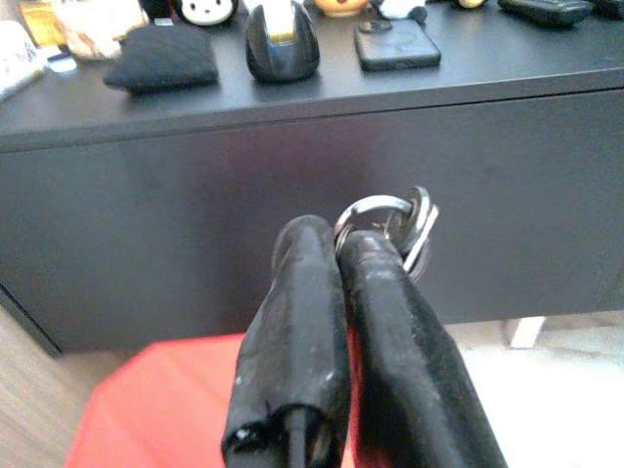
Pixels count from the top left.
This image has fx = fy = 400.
Roughly how far is the surface at [497, 154] from the surface at [103, 188] in the actual scene?
[A] 18.5 cm [B] 36.2 cm
[B]
Roughly how far is the surface at [130, 124] from the surface at [521, 160] in the actual scene?
[A] 34.7 cm [B] 19.8 cm
[A]
Roughly how far is the surface at [500, 155] from the surface at [204, 182] in the actual scene?
[A] 27.3 cm [B] 13.4 cm [C] 19.2 cm
[A]
From the camera, how far is the surface at [500, 155]?
[A] 35.9 cm [B] 52.5 cm
[A]
What is the distance between the camera and the surface at [497, 154]?
[A] 35.8 cm [B] 70.3 cm
[A]
What is the distance between the camera and the surface at [521, 160]?
[A] 99.1 cm [B] 60.1 cm [C] 36.4 cm [D] 22.1 cm
[C]
For this image, determine the depth of the surface at [334, 165].
[A] 11.1 cm [B] 19.9 cm [C] 6.2 cm [D] 35.6 cm
[D]
